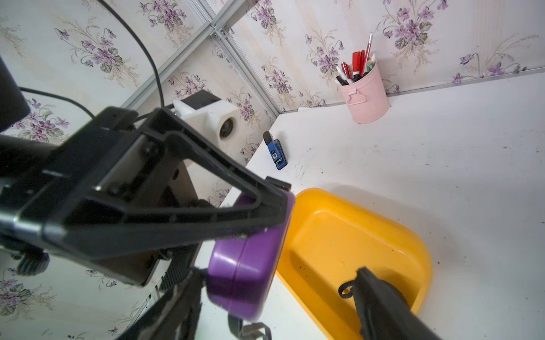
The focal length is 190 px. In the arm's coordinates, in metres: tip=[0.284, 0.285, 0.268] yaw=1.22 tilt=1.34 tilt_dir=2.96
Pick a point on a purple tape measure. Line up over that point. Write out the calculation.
Purple tape measure: at (245, 276)
Spot straight below the gripper: (275, 277)
Error right in the picture ≈ -0.008 m
Error up in the picture ≈ -0.002 m
Picture right, in the arm's axes = (cos(yaw), sin(yaw)) = (cos(1.22), sin(1.22)) = (0.344, 0.939)
Picture up, in the arm's axes = (-sin(yaw), cos(yaw)) = (-0.939, 0.344)
Move = error right × picture right + error up × picture up = -0.008 × (0.344, 0.939) + (-0.002) × (-0.939, 0.344) = (-0.001, -0.008) m
Target = tip + move = (0.284, 0.285) + (-0.001, -0.008) = (0.283, 0.277) m
Length of the move = √((-0.001)² + (-0.008)²) = 0.008 m
Lined up before moving (within 0.02 m)? 0.008 < 0.02, so yes
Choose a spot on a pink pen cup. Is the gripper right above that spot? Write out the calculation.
Pink pen cup: at (365, 97)
Spot straight below the gripper: (275, 277)
Error right in the picture ≈ 0.119 m
Error up in the picture ≈ 0.392 m
Picture right, in the arm's axes = (cos(yaw), sin(yaw)) = (cos(1.22), sin(1.22)) = (0.344, 0.939)
Picture up, in the arm's axes = (-sin(yaw), cos(yaw)) = (-0.939, 0.344)
Move = error right × picture right + error up × picture up = 0.119 × (0.344, 0.939) + 0.392 × (-0.939, 0.344) = (-0.327, 0.247) m
Target = tip + move = (0.284, 0.285) + (-0.327, 0.247) = (-0.043, 0.532) m
Length of the move = √((-0.327)² + 0.247²) = 0.410 m
Lined up (within 0.02 m)? 0.410 ≥ 0.02, so no
